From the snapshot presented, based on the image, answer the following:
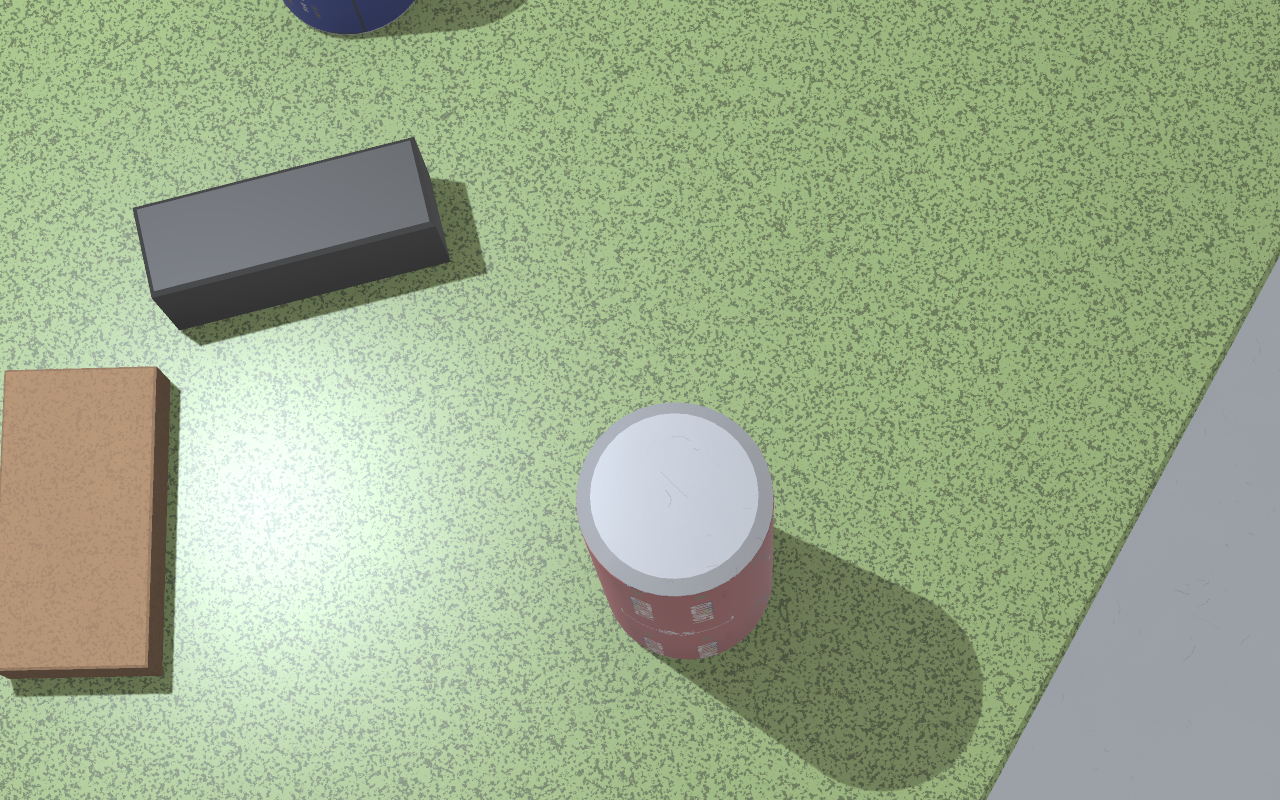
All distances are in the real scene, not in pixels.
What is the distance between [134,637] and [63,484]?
0.179 feet

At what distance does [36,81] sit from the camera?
0.864 metres

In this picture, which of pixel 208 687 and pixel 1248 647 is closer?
pixel 208 687

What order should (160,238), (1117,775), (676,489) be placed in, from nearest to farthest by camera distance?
1. (676,489)
2. (160,238)
3. (1117,775)

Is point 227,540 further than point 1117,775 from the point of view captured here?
No

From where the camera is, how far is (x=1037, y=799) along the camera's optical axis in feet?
4.643

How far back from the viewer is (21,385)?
0.817 m

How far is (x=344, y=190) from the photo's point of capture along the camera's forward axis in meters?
0.805

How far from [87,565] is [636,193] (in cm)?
21.3

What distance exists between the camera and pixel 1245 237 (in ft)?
2.729

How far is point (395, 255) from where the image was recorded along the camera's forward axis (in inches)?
32.32

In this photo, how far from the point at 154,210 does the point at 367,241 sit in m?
0.068

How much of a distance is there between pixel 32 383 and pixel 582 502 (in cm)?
22.3

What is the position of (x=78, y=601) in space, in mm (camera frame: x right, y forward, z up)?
(-175, 800, -63)

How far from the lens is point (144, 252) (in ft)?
2.639

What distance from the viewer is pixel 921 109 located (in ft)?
2.779

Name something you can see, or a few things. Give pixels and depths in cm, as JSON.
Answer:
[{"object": "can", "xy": [679, 528], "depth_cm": 68.2}, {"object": "block", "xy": [291, 234], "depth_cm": 80.3}]

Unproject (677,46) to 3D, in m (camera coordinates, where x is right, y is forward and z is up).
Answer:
(0.013, 0.856, 0.118)
